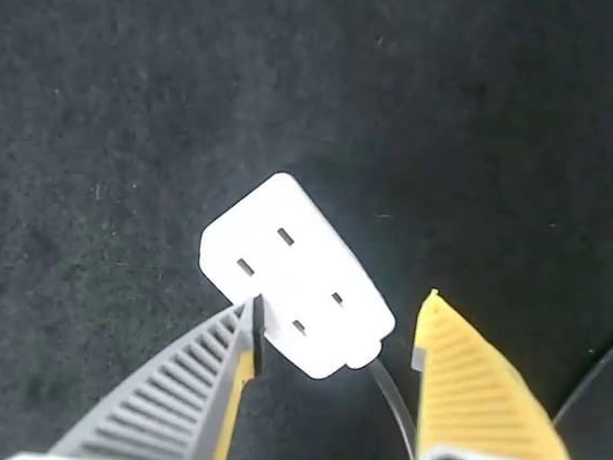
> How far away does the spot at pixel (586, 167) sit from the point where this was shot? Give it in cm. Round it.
15 centimeters
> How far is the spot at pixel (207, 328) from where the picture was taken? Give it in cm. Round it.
11 centimeters
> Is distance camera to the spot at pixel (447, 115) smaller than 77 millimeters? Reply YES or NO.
NO
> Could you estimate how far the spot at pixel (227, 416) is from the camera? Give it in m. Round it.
0.10 meters
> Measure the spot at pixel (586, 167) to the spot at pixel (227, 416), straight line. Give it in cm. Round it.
13 centimeters
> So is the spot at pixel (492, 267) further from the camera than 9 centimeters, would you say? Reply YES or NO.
YES
